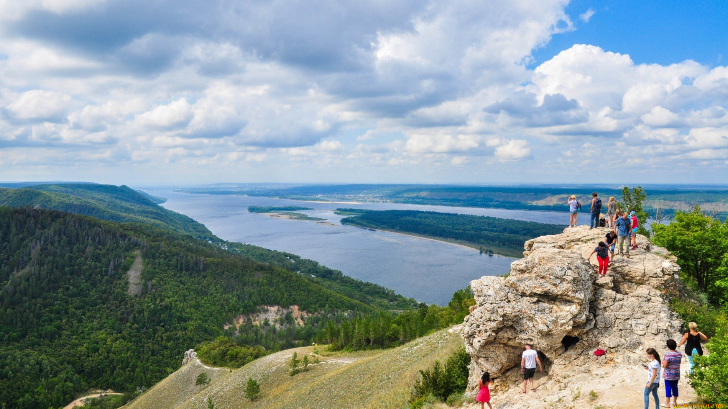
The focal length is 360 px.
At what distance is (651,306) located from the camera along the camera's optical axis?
49.9 ft

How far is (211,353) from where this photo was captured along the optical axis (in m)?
63.0

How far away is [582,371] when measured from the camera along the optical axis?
1377 cm

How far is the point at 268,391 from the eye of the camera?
1379 inches

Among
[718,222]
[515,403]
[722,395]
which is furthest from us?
[718,222]

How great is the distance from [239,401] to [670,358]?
35.3 meters

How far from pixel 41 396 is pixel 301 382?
71.5 m

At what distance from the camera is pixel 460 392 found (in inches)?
648

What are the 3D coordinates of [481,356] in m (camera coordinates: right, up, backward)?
(5.15, -6.68, -15.58)

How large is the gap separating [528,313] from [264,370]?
3451cm

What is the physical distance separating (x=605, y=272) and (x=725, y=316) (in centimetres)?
599

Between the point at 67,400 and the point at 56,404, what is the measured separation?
9.46 ft

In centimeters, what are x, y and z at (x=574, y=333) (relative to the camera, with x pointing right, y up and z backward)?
(860, -528, -1458)

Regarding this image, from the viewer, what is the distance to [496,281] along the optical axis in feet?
53.3

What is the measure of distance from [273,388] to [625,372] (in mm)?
31768

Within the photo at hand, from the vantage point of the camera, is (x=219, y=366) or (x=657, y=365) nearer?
(x=657, y=365)

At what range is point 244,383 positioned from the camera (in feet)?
127

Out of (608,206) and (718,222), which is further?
(718,222)

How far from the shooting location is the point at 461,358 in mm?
18521

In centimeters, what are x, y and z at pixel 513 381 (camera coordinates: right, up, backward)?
(634, -753, -1514)

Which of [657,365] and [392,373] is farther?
[392,373]

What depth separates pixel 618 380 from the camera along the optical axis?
1265 cm

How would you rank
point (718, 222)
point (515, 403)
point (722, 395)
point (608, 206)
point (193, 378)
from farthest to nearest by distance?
point (193, 378) > point (718, 222) > point (608, 206) > point (515, 403) > point (722, 395)
